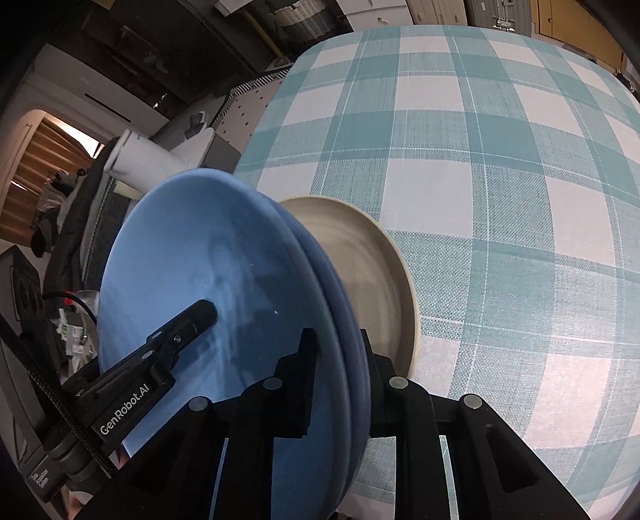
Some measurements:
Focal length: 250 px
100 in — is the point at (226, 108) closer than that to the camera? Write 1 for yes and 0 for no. 1
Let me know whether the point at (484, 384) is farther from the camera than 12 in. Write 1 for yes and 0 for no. 0
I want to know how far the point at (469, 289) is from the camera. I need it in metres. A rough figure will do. 0.16 m
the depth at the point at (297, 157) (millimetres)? 257 mm
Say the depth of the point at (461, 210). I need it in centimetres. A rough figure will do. 17 cm
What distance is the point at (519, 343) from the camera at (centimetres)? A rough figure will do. 14 cm
